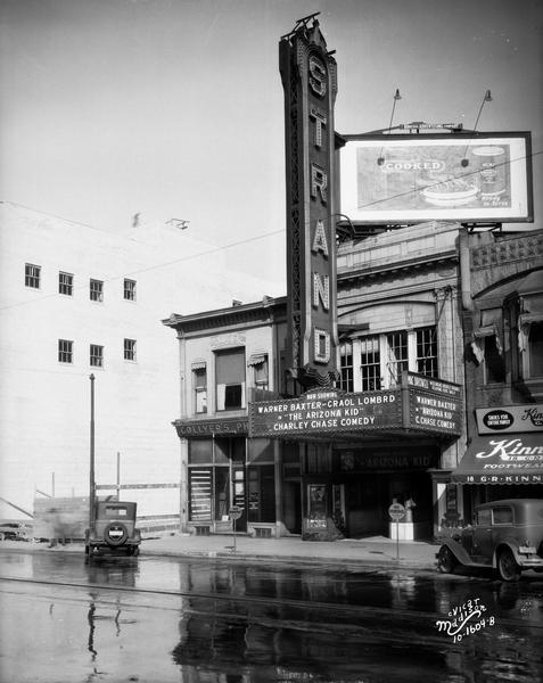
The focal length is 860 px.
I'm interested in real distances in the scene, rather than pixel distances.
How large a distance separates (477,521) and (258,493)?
670 inches

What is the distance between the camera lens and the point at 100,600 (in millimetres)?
19094

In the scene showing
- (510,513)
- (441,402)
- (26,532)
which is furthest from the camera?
(26,532)

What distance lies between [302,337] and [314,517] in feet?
25.5

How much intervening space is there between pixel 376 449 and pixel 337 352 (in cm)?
425

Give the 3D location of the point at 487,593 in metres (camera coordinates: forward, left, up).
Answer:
(19.12, -4.79, -5.58)

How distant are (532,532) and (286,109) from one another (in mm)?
19886

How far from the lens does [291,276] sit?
33562 millimetres

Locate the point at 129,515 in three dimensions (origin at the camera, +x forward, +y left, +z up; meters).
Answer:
(33.03, 5.44, -6.64)

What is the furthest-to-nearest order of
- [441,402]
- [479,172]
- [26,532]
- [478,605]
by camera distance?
[26,532] > [479,172] > [441,402] > [478,605]

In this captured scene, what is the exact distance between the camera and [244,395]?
39844mm

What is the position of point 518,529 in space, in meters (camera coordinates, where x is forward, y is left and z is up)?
(21.34, -6.10, -4.65)

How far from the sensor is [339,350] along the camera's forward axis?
119 ft

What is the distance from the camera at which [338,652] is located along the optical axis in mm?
12734

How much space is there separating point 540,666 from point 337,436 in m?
21.9

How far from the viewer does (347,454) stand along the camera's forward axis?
117ft

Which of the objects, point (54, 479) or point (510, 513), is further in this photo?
point (54, 479)

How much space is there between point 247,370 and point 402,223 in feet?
31.6

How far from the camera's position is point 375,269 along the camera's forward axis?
3447 cm

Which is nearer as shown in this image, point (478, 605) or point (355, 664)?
point (355, 664)

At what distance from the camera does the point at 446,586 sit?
20.4 meters

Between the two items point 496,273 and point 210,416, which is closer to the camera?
point 496,273

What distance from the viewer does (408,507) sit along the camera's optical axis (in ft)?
110
